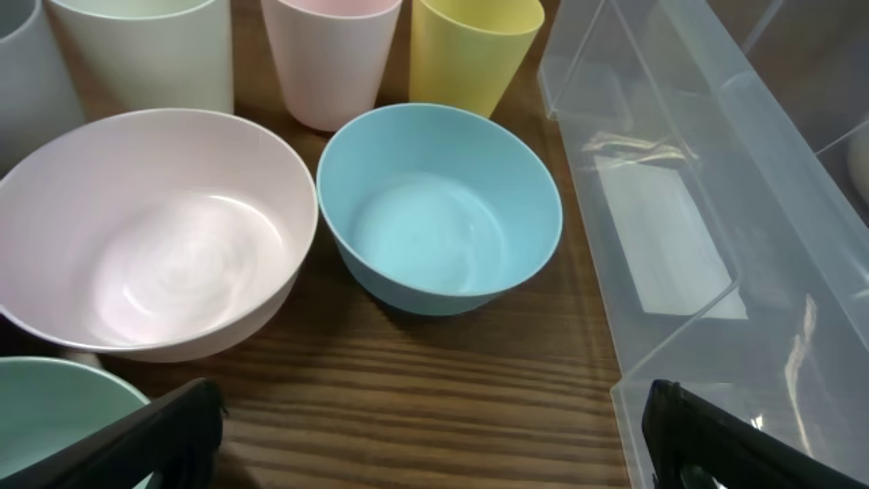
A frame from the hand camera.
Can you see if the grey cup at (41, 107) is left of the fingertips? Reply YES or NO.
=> YES
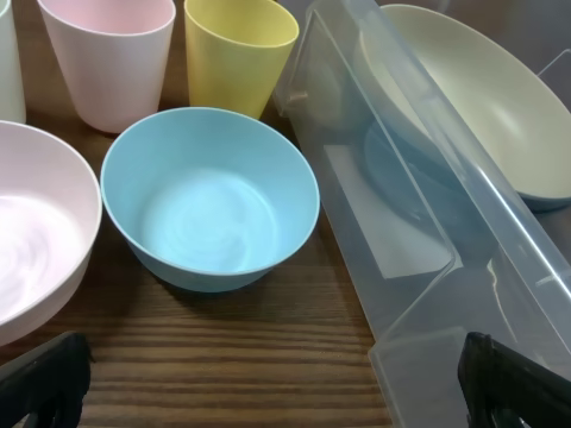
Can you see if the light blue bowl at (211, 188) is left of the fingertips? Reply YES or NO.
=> YES
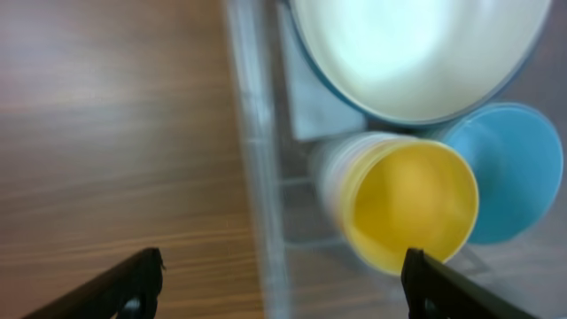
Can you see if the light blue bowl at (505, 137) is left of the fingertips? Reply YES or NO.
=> NO
